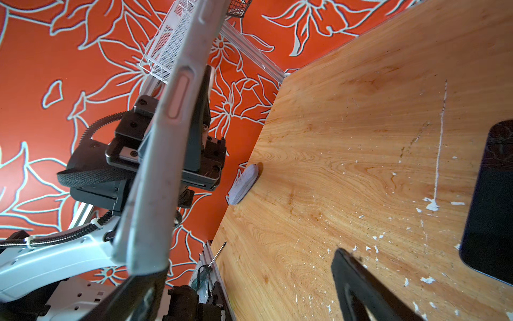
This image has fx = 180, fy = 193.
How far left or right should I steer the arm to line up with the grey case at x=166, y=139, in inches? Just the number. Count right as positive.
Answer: -1
